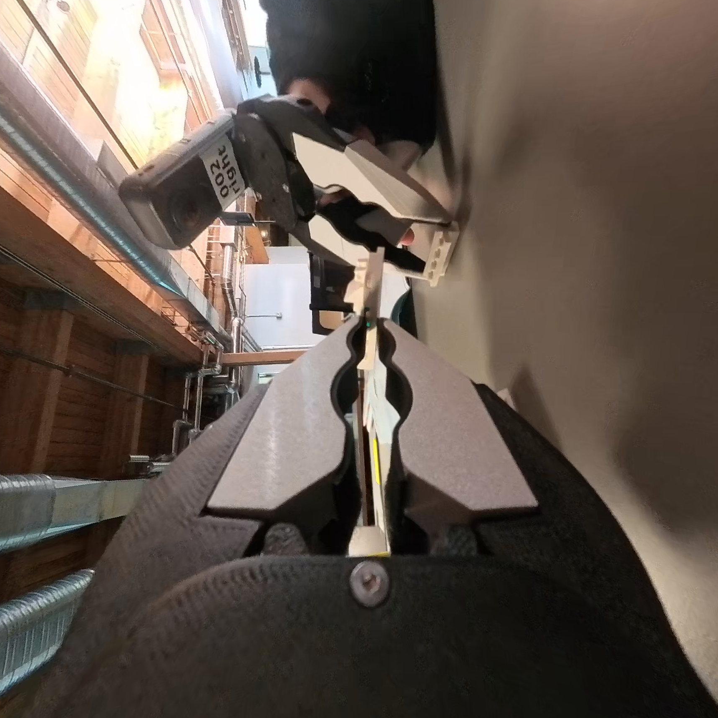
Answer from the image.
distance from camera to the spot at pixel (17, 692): 260 cm
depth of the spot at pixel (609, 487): 8 cm
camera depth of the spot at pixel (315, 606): 5 cm
